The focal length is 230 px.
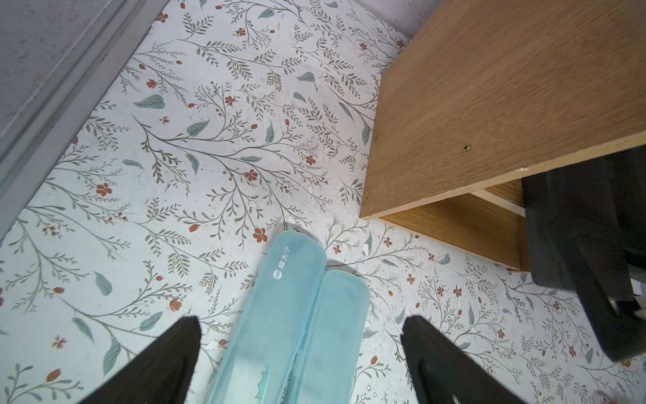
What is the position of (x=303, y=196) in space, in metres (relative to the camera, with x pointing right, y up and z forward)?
(-0.006, 0.004, 0.322)

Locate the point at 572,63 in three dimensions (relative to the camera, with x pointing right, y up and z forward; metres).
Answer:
(0.166, 0.080, 0.141)

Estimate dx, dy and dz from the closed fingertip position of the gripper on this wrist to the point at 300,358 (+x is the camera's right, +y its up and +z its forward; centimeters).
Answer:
(-0.8, -12.9, 17.9)

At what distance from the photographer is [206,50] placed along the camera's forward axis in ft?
1.07

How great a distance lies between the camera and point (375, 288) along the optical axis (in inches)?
12.66

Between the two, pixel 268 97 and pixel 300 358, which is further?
pixel 268 97

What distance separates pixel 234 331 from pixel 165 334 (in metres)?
0.20

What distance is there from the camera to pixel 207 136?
299mm

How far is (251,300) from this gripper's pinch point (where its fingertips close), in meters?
0.19

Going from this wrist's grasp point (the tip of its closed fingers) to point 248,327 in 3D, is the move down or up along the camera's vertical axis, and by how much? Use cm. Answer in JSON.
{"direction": "down", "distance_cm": 8.5}

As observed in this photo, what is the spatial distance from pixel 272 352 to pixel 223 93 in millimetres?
321

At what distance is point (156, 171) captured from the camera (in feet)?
0.89

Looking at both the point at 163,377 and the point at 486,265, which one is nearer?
the point at 163,377

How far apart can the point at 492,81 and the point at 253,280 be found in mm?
306

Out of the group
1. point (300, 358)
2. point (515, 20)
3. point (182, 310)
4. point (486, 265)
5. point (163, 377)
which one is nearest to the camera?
point (163, 377)

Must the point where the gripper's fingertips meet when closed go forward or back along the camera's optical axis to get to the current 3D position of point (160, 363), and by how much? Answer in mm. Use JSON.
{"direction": "back", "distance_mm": 27}

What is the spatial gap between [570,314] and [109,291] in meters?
0.74

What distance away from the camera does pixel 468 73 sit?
219 millimetres

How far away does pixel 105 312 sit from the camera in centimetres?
23.0

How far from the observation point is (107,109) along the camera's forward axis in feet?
0.89

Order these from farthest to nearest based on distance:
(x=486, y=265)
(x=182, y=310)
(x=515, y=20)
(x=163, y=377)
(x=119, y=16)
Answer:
(x=486, y=265)
(x=119, y=16)
(x=182, y=310)
(x=515, y=20)
(x=163, y=377)

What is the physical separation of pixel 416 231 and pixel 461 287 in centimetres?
12.0

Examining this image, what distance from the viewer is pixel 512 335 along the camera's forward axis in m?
0.38

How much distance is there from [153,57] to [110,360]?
33.5 centimetres

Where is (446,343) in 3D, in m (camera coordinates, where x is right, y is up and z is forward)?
(0.046, -0.044, 0.075)

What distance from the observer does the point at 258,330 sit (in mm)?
260

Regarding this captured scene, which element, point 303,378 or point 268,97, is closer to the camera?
point 303,378
